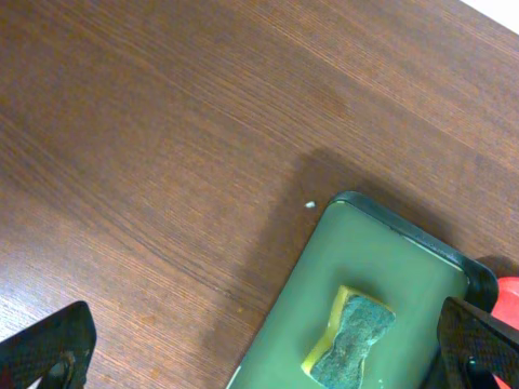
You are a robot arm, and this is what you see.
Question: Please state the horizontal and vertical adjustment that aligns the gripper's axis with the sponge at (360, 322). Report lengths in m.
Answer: You'd move 0.089 meters right and 0.187 meters down.

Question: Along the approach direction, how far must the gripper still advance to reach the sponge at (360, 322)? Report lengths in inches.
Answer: Approximately 7.1 inches.

